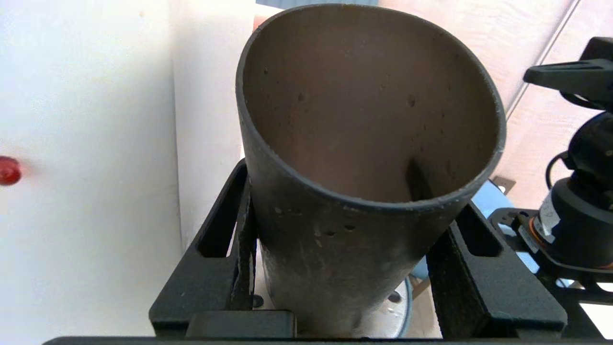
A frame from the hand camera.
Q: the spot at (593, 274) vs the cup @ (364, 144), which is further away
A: spot at (593, 274)
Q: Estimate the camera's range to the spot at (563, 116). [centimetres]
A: 106.1
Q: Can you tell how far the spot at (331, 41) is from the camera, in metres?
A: 0.110
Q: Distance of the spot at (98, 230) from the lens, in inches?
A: 3.9
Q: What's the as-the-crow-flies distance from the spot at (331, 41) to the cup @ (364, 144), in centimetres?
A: 4.8
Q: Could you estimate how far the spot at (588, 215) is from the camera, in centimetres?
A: 32.0
